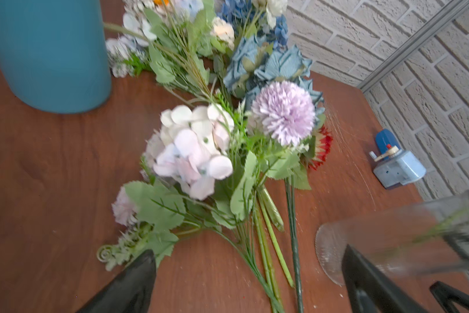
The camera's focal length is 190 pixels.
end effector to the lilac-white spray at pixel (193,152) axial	3 in
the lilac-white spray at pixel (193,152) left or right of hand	Left
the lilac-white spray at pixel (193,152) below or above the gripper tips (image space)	Above
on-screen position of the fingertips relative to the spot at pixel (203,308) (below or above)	Above
